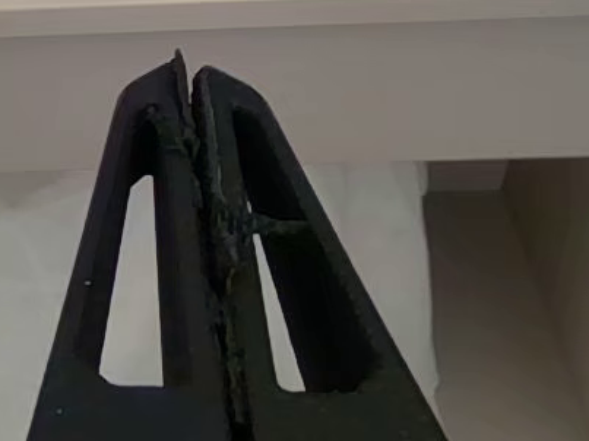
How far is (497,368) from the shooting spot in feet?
2.829

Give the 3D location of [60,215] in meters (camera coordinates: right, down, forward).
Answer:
(-0.152, -0.003, 0.607)

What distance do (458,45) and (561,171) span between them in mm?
486

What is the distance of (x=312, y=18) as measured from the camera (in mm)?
385

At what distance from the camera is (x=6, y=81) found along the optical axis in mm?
392

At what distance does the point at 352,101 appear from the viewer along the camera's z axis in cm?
42.7

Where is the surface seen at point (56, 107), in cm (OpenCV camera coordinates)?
(-10.5, -5.0, 40.7)

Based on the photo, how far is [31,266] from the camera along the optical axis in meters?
0.635

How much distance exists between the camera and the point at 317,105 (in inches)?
16.74

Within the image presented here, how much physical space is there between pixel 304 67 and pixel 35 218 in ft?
0.895

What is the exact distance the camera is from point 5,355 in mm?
678

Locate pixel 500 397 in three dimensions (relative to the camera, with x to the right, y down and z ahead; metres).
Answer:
(0.163, 0.144, 0.847)

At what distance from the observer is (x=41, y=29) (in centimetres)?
37.1

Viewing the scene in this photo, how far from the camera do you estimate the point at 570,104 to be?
45.1cm
